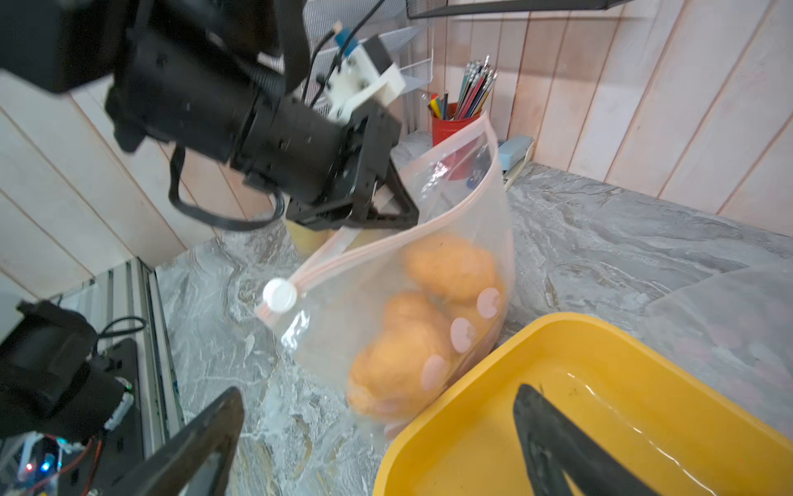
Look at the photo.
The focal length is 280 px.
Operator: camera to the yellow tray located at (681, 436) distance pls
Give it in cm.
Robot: 22.3 cm
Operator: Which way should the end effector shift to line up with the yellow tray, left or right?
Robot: right
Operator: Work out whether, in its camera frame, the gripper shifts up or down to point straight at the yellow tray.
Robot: down
